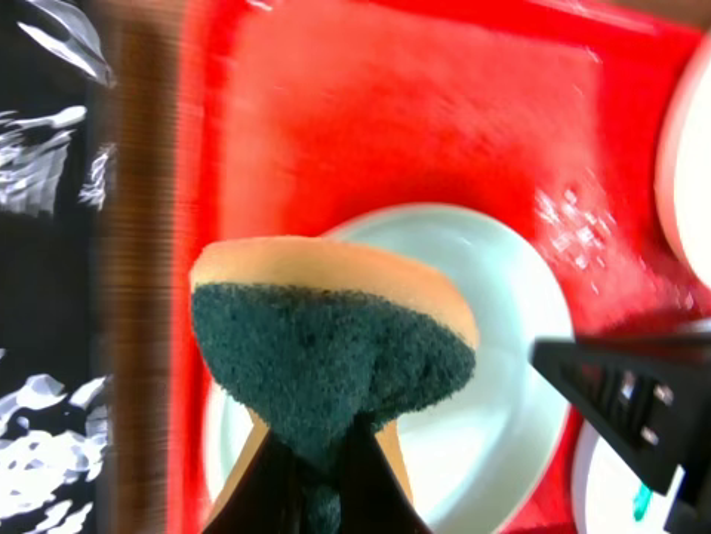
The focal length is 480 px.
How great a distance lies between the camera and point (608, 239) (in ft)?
0.888

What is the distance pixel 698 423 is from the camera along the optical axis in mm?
197

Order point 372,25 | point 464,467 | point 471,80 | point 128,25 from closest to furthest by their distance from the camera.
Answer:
point 128,25 < point 372,25 < point 471,80 < point 464,467

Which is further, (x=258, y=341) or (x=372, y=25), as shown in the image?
(x=372, y=25)

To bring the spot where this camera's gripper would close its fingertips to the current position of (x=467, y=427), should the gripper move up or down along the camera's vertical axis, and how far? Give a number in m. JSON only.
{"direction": "down", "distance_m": 0.052}

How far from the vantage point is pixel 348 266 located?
8.2 cm

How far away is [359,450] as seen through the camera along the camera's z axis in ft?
0.254

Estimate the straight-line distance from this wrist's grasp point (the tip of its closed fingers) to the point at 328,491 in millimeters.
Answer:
17

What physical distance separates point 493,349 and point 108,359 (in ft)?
0.605

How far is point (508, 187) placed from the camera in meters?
0.240

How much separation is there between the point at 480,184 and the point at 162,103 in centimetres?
14.6

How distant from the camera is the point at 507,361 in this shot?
0.258m

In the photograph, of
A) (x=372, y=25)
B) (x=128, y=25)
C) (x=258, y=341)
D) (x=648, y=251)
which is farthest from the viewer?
(x=648, y=251)

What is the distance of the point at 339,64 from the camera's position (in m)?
0.198

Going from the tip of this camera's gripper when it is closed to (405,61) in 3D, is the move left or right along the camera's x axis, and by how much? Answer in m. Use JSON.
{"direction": "right", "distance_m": 0.028}

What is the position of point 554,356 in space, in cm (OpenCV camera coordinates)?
(9.8, 4.4, 24.4)

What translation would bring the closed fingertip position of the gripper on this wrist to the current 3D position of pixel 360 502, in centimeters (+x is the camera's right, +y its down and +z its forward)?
(0.8, -0.3, -3.1)

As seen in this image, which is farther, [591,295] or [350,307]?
[591,295]

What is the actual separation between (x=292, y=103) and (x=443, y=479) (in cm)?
20.4

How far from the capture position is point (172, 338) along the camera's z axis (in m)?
0.196

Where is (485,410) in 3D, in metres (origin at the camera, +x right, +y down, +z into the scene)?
(0.069, 0.077, 0.261)

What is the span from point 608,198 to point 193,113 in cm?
21.5

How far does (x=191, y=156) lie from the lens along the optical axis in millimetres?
184

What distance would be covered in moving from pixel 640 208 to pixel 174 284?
0.816ft

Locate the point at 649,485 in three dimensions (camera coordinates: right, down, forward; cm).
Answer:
(12.6, 9.4, 21.3)

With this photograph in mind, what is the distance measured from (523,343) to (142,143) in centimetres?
20.5

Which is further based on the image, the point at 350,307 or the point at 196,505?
the point at 196,505
